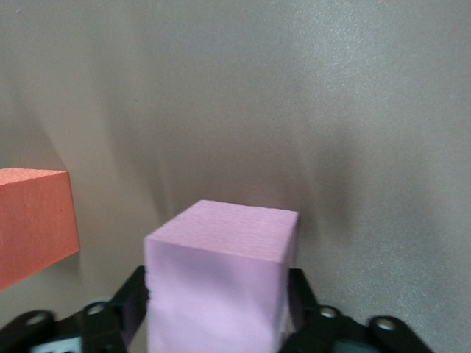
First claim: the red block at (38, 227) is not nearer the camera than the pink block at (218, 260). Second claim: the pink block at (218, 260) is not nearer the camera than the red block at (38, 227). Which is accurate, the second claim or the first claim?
the first claim

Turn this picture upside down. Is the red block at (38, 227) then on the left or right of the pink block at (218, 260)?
right

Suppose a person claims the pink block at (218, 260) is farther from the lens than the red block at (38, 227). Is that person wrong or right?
wrong

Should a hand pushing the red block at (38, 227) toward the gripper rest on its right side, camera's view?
no

